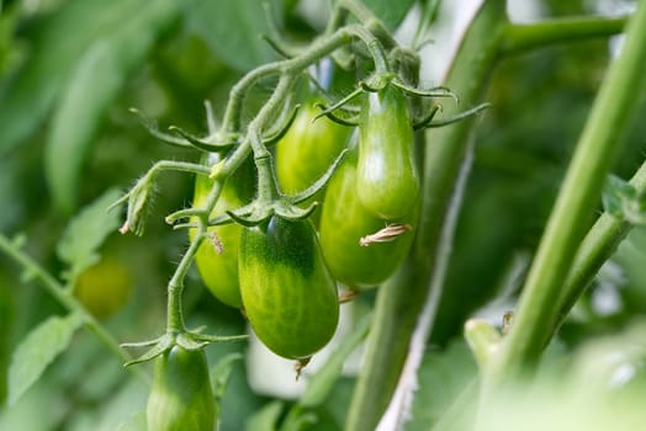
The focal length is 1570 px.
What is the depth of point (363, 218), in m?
0.557
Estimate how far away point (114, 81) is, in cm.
79.7
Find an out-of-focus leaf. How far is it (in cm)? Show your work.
Position in the image: (333, 367)
Edges: (305, 406), (370, 315)
Size in the image = √((370 − 305)² + (406 − 315)²) = 112 px
True size ≈ 4.7 cm
Depth = focal length × true size / size in the image = 1570 × 4.7 / 112 = 65.9 cm
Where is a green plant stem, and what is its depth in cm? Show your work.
Position in the image: (556, 32)
Edges: (502, 41), (625, 21)
Size in the image = √((625 − 502)² + (41 − 21)²) = 125 px
True size ≈ 5.1 cm
Depth = focal length × true size / size in the image = 1570 × 5.1 / 125 = 64.1 cm
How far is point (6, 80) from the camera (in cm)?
90.3
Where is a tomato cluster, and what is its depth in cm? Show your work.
Position in the image: (345, 224)
Edges: (252, 325), (404, 96)
Size in the image = √((404 − 252)² + (325 − 96)²) = 275 px
True size ≈ 9.4 cm
Depth = focal length × true size / size in the image = 1570 × 9.4 / 275 = 53.7 cm
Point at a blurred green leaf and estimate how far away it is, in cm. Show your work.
Position in the image: (88, 234)
Edges: (64, 276), (116, 190)
Size in the image = √((116 − 64)² + (276 − 190)²) = 100 px
True size ≈ 4.4 cm
Depth = focal length × true size / size in the image = 1570 × 4.4 / 100 = 69.1 cm
